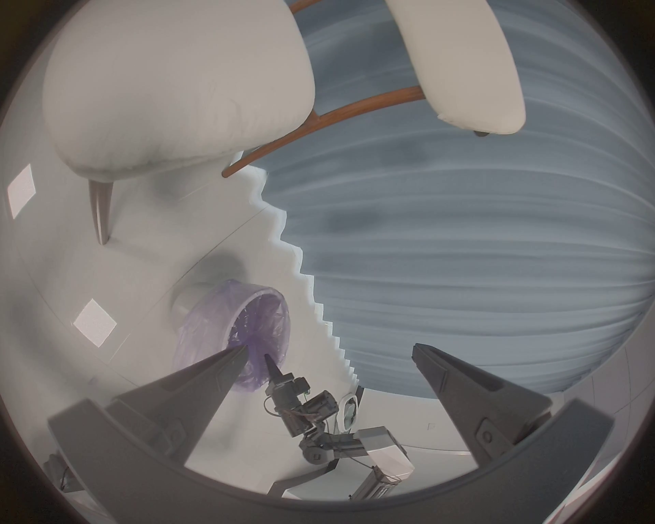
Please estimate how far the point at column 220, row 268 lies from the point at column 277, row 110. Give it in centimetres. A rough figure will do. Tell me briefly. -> ~53cm
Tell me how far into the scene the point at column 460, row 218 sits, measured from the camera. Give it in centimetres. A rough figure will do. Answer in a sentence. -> It's roughly 46cm from the lens.
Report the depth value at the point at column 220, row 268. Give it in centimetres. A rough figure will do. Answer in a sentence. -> That's 54cm.
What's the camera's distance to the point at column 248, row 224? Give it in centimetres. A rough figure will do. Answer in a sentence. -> That's 64cm.
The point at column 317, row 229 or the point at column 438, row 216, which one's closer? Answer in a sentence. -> The point at column 438, row 216 is closer to the camera.
